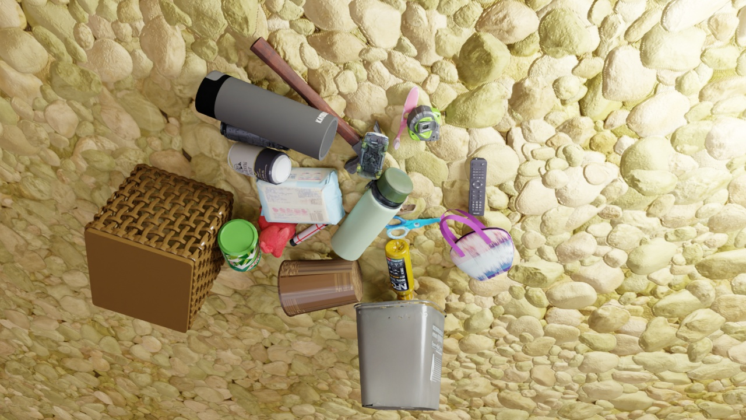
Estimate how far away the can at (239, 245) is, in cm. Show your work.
Edge pixels: (239, 218), (240, 271)
Real size across the view ~ 11.7 cm
Apparent size = sqrt((240 - 239)**2 + (271 - 218)**2) = 53 px
Focal length ~ 530 px
Depth = focal length * real size / apparent size = 530 * 11.7 / 53 = 117.0 cm
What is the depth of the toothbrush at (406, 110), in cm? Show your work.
Edge pixels: (417, 86), (394, 149)
Real size across the view ~ 12.1 cm
Apparent size = sqrt((417 - 394)**2 + (149 - 86)**2) = 67 px
Depth = focal length * real size / apparent size = 530 * 12.1 / 67 = 95.7 cm
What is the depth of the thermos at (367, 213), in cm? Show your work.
Edge pixels: (402, 170), (342, 258)
Real size across the view ~ 21.7 cm
Apparent size = sqrt((402 - 342)**2 + (258 - 170)**2) = 107 px
Depth = focal length * real size / apparent size = 530 * 21.7 / 107 = 107.5 cm
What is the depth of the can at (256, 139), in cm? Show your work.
Edge pixels: (220, 124), (287, 150)
Real size across the view ~ 13.6 cm
Apparent size = sqrt((287 - 220)**2 + (150 - 124)**2) = 72 px
Depth = focal length * real size / apparent size = 530 * 13.6 / 72 = 100.1 cm
